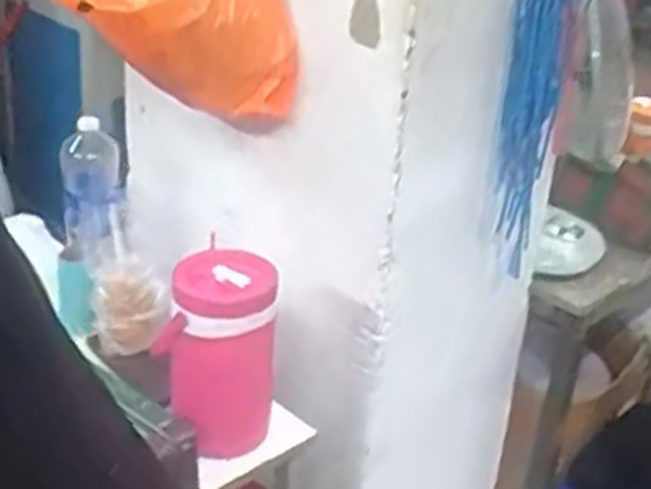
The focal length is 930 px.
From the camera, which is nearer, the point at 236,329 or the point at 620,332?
the point at 236,329

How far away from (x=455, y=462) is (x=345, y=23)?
0.94m

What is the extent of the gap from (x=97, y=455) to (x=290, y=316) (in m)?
1.28

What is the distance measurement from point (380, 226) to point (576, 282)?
0.64m

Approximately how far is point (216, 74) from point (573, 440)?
1.14 metres

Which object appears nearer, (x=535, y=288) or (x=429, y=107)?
(x=429, y=107)

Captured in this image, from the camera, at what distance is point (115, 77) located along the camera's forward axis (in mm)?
1764

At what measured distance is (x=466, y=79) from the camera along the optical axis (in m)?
1.39

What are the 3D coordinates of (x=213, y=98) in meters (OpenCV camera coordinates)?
(-0.167, -0.217, 1.396)

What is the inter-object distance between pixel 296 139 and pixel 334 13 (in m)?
0.22

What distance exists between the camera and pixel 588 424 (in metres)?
2.09

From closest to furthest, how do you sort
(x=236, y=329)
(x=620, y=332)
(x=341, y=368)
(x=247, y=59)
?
(x=236, y=329)
(x=247, y=59)
(x=341, y=368)
(x=620, y=332)

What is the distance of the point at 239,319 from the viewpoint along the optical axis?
1205mm

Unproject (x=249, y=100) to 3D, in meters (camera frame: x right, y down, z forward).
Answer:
(-0.114, -0.216, 1.399)

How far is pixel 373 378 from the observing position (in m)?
1.54

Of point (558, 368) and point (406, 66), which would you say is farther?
point (558, 368)

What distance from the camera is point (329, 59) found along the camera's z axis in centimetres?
135.2

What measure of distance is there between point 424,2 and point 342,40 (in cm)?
15.9

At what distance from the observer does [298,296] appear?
159.4 cm

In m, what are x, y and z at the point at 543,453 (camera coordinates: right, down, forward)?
(0.462, 0.441, 1.980)

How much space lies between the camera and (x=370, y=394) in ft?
5.16

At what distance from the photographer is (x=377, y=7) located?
1.26 meters

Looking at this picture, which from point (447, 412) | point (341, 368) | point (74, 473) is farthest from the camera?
point (447, 412)
